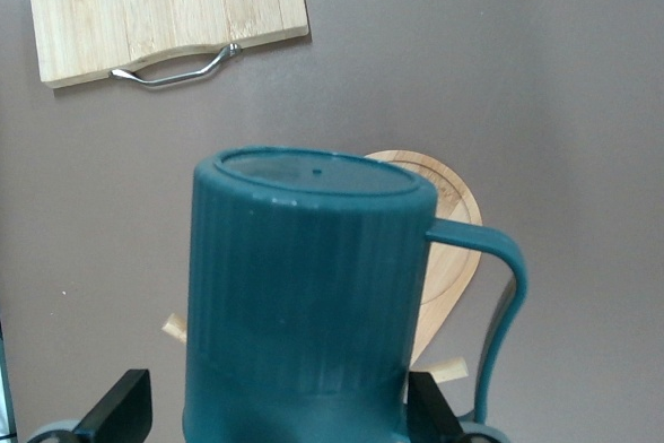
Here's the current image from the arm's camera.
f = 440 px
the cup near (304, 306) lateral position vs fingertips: 1.0 cm right.
